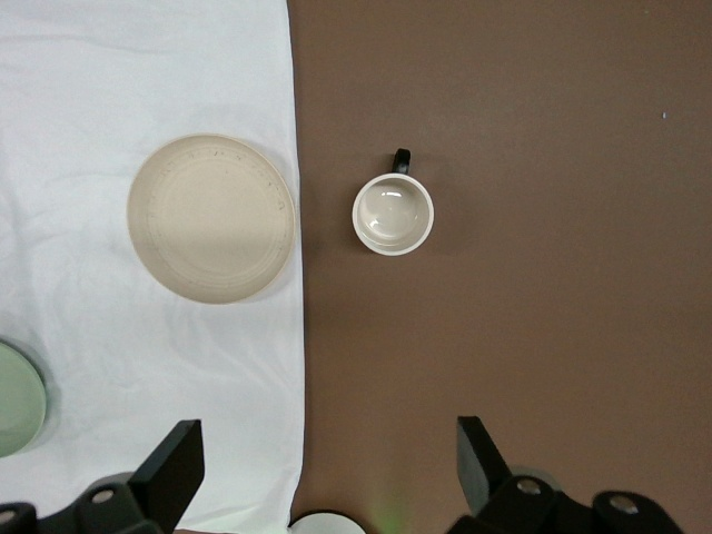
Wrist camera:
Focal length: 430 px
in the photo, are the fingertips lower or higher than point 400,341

lower

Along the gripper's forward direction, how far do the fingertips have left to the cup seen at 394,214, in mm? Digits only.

429

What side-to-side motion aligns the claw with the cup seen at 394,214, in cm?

right by 6.3

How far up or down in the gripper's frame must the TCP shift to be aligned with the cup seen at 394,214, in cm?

up by 8.4

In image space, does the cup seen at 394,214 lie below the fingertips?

no

